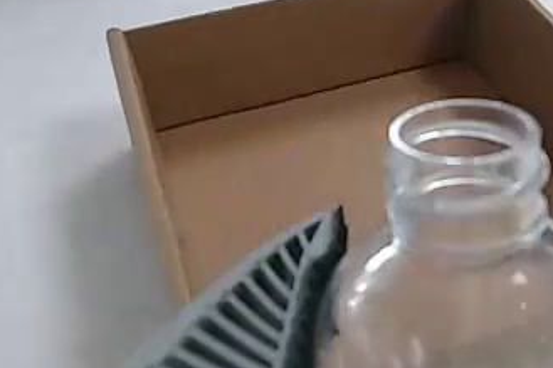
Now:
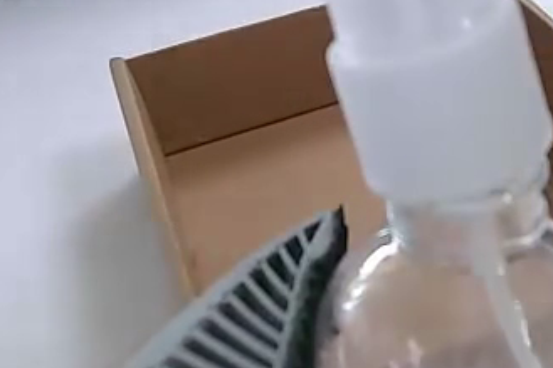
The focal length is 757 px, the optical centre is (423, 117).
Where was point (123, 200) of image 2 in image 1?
[112, 171]
